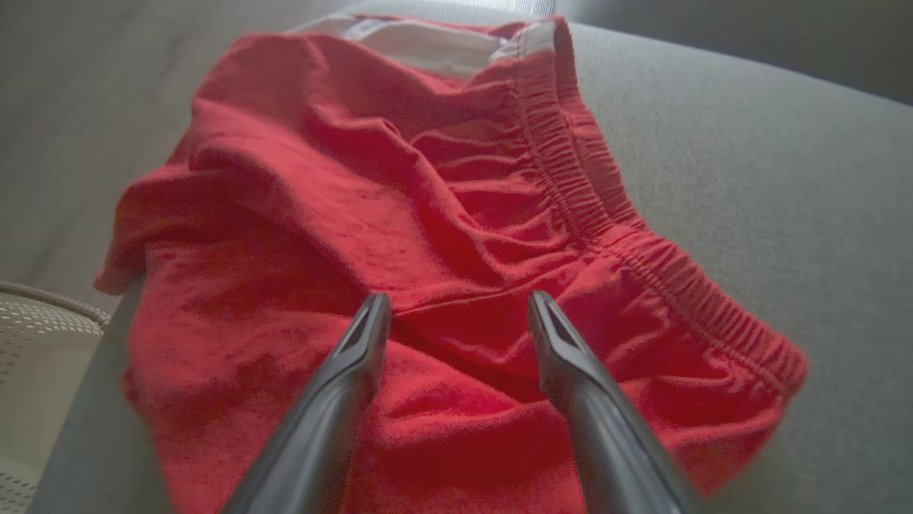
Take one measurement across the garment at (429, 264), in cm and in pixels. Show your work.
Actual size ~ 21.9 cm
Opposite edges: (105, 264), (695, 264)
Size in pixels = 695 - 105 = 590 px
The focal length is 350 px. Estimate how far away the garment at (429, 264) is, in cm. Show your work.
Depth = focal length * actual size / size in pixels = 350 * 21.9 / 590 = 13.0 cm
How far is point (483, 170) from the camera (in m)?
0.139
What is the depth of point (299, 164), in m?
0.129
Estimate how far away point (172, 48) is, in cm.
68.5
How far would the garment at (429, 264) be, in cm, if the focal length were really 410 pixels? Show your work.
Depth = focal length * actual size / size in pixels = 410 * 21.9 / 590 = 15.2 cm
